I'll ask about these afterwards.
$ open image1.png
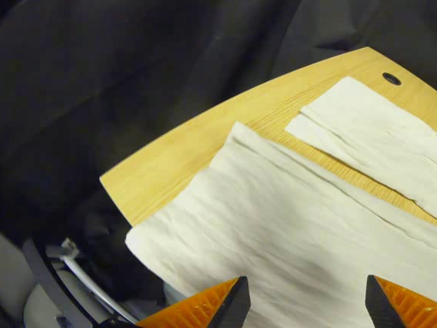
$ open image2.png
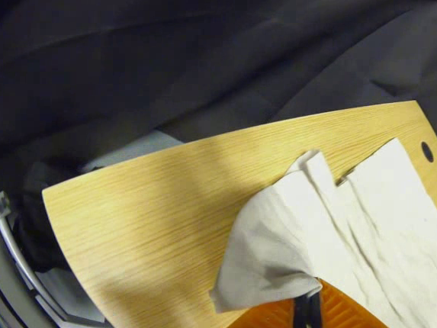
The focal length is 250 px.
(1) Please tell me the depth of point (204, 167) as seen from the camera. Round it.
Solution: about 23 cm
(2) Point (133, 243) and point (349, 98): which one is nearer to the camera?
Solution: point (133, 243)
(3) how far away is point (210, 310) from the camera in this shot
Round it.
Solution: about 17 cm
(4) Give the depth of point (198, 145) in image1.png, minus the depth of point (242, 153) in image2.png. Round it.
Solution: 9 cm
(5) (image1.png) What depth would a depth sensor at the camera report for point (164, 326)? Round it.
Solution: about 9 cm
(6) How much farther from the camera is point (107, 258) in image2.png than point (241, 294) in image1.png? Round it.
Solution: 4 cm
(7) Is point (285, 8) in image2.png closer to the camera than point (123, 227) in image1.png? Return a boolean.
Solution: true
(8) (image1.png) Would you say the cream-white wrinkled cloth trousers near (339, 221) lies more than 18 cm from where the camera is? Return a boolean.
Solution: true
